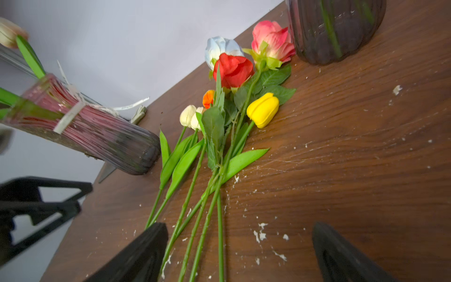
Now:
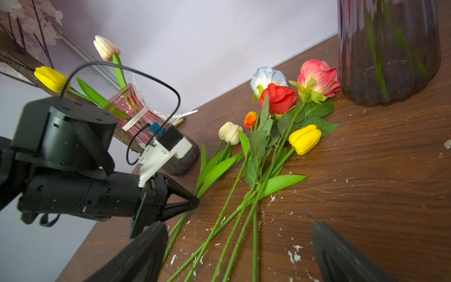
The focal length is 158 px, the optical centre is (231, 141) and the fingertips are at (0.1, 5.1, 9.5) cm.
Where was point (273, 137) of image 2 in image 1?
[231, 114]
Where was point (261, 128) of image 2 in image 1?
[216, 105]
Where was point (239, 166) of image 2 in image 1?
[201, 152]
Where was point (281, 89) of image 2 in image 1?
[235, 59]
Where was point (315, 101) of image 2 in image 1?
[272, 68]
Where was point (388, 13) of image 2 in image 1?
out of view
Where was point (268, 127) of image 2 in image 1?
[221, 102]
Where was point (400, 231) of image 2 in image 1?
[357, 187]
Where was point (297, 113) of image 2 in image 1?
[253, 84]
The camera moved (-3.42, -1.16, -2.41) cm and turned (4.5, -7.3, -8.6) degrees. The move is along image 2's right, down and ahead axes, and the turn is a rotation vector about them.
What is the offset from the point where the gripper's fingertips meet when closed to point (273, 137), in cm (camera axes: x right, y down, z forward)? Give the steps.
Same point in image 1: (231, 114)
Lens distortion: small
Corrected for the turn = (231, 114) rotated by (-4.5, 7.3, 8.6) degrees = (254, 128)
Disparity in x = 254 - 273 = -19 px
Pixels from centre = 254 - 231 = 23 px
Depth = (focal length * move right - pixels from centre * move ahead) / disparity = (158 * (-3.42) - 23 * (-2.41)) / (-19) = (-540.36 - (-55.43)) / (-19) = -484.93 / (-19) = 25.5 cm
Right of the camera ~ 6.7 cm
Down from the camera ~ -0.5 cm
Offset = (right, down, depth) - fingertips = (6.7, -0.5, 25.5) - (0.1, 5.1, 9.5) = (6.6, -5.6, 16.0) cm
Between the fingers? no
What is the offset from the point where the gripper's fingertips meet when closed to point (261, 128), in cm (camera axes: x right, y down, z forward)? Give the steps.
Same point in image 1: (216, 105)
Lens distortion: small
Corrected for the turn = (216, 105) rotated by (-4.5, 7.3, 8.6) degrees = (241, 118)
Disparity in x = 241 - 261 = -20 px
Pixels from centre = 241 - 231 = 10 px
Depth = (focal length * move right - pixels from centre * move ahead) / disparity = (158 * (-3.42) - 10 * (-2.41)) / (-20) = (-540.36 - (-24.1)) / (-20) = -516.26 / (-20) = 25.8 cm
Right of the camera ~ 4.9 cm
Down from the camera ~ -1.9 cm
Offset = (right, down, depth) - fingertips = (4.9, -1.9, 25.8) - (0.1, 5.1, 9.5) = (4.8, -7.0, 16.3) cm
Between the fingers? no
